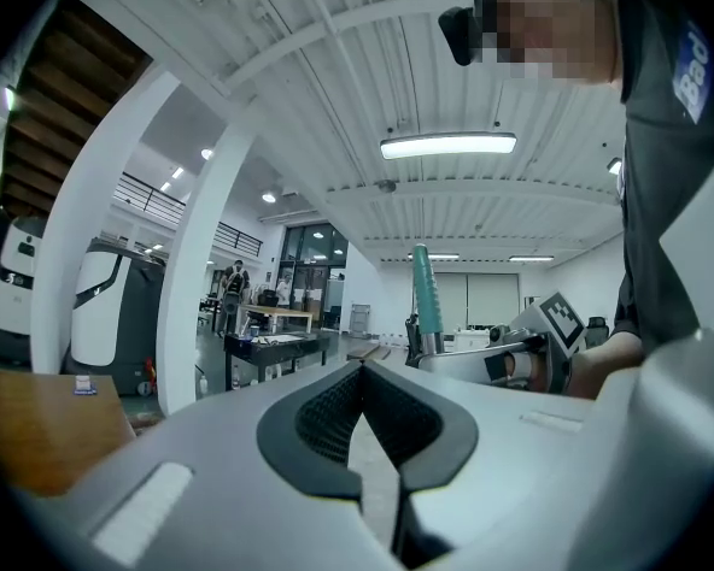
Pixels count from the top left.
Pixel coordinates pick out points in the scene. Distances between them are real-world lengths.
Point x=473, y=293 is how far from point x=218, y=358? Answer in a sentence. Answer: I'd say 17.5 feet.
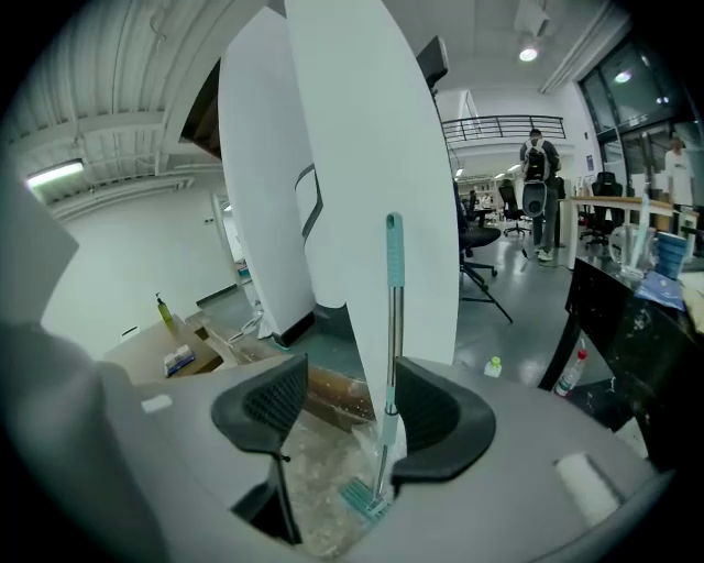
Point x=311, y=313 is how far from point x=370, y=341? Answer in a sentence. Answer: I'd say 3.4 feet.
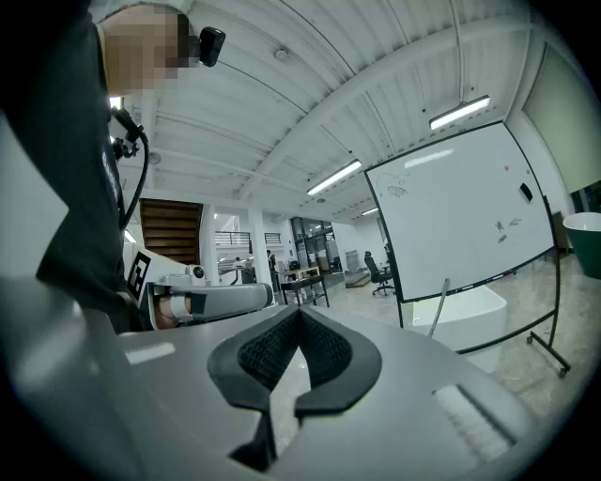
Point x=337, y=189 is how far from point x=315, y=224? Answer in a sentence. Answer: I'd say 7.9 feet.
